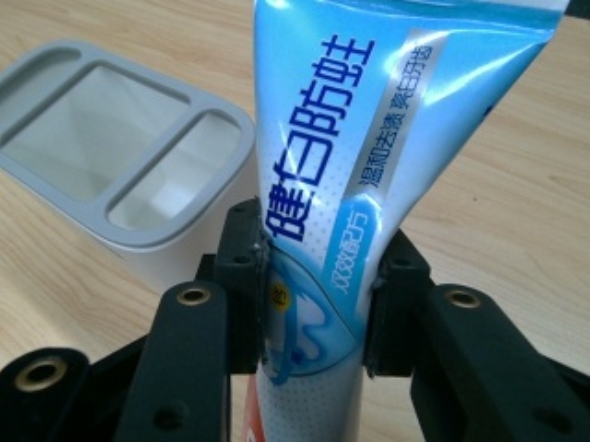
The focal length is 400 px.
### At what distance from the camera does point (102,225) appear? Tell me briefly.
Close to 14.4 cm.

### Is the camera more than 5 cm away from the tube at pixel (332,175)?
yes

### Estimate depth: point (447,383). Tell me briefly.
It's roughly 6.7 cm from the lens.

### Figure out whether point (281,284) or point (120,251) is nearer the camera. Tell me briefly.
Going with point (281,284).

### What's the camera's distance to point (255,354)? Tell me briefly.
The depth is 8.2 cm.

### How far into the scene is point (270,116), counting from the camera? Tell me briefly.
7.6 cm.

